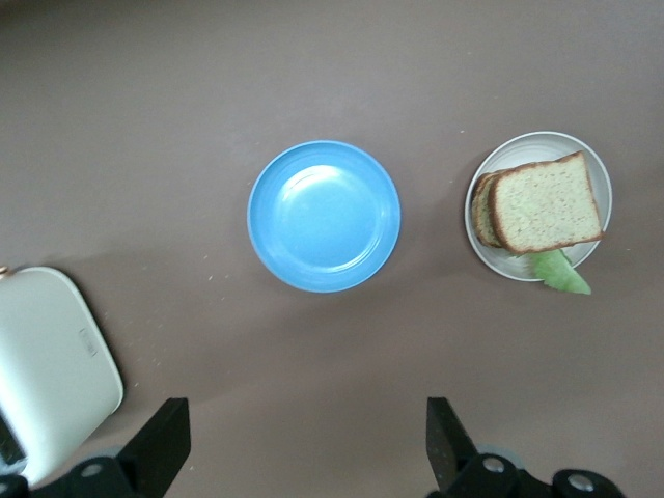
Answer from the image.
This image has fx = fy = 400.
Prompt: Estimate the distance from the fingertips to the blue plate at (324, 213). Report lengths in m. Round it.
Response: 0.39

